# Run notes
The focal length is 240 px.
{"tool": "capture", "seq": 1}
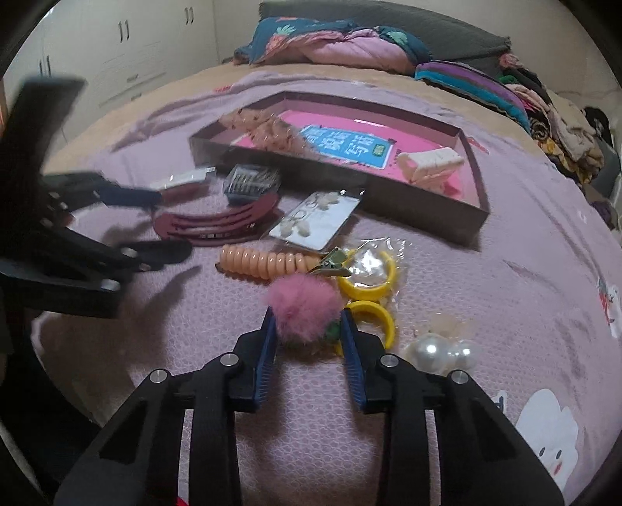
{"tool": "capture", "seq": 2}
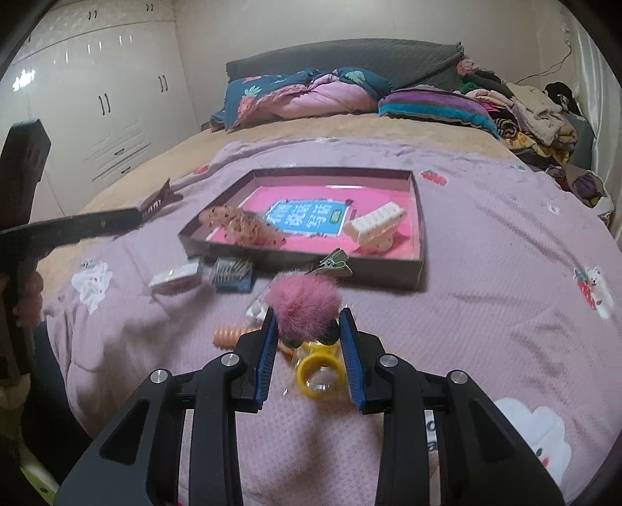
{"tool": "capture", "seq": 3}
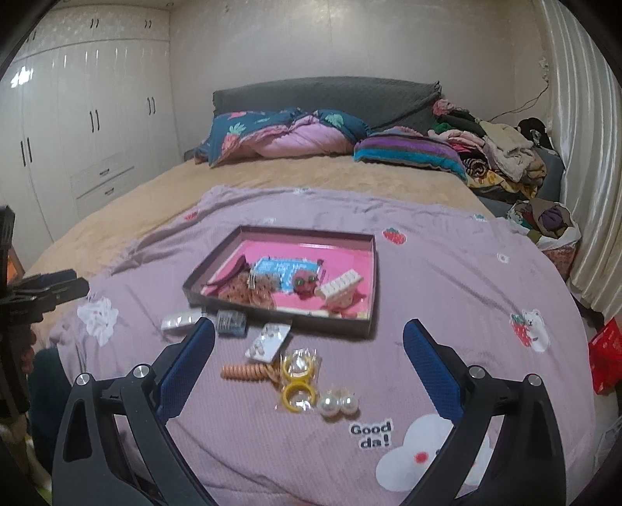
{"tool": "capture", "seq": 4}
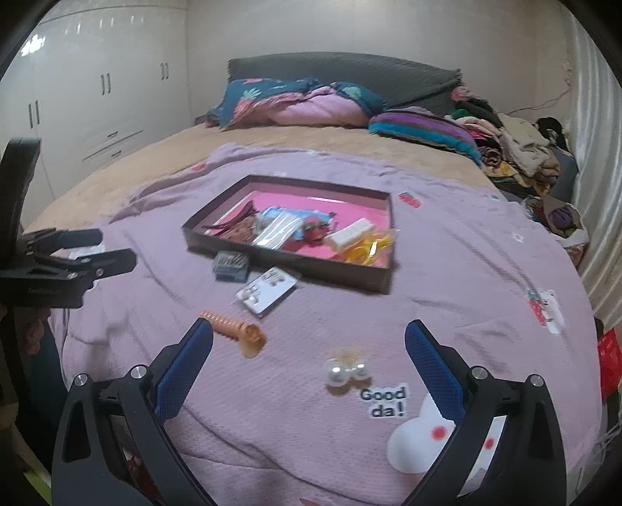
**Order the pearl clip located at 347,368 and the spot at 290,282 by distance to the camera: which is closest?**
the pearl clip located at 347,368

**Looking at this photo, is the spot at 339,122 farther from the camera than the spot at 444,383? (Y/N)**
Y

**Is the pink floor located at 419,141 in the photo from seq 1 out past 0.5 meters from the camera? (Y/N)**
N

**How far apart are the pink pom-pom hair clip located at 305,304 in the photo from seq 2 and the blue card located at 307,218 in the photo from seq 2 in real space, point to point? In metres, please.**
0.238 meters

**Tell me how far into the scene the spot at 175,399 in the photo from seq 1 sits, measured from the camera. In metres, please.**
0.061 meters

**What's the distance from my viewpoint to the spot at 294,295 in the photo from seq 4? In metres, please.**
0.277 meters

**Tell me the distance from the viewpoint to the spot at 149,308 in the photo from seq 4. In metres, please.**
0.249 meters

